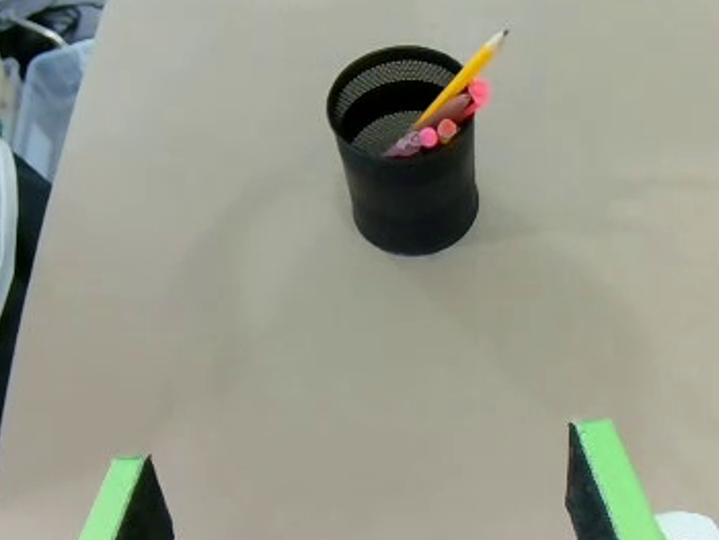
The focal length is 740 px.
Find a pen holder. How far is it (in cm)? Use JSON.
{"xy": [415, 204], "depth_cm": 41.8}
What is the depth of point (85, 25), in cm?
212.9
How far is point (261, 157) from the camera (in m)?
0.522
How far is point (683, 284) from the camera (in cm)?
42.2
